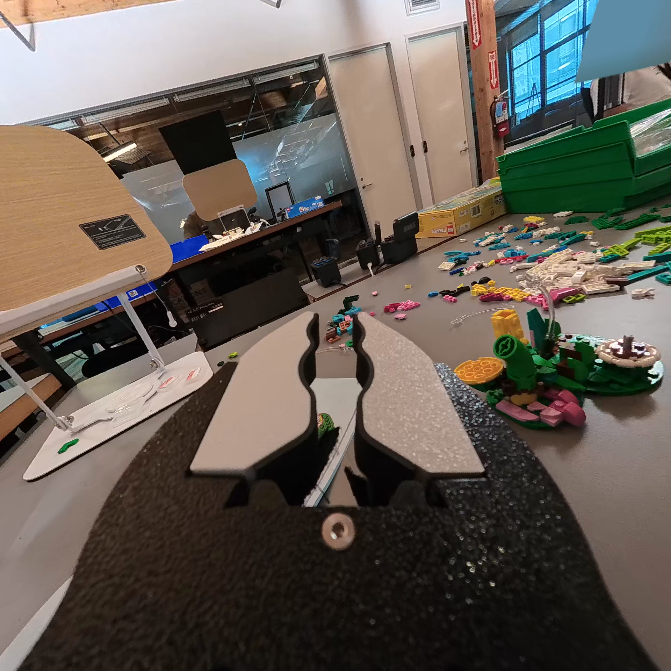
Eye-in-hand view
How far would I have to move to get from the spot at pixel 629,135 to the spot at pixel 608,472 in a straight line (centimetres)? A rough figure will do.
About 51cm.

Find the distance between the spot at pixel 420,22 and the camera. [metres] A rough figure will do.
About 3.70m.

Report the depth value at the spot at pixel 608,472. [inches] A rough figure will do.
About 6in.

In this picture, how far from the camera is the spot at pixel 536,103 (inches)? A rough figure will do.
About 166in.

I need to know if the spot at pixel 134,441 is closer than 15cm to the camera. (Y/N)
N.

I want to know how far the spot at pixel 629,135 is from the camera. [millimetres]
About 397mm.

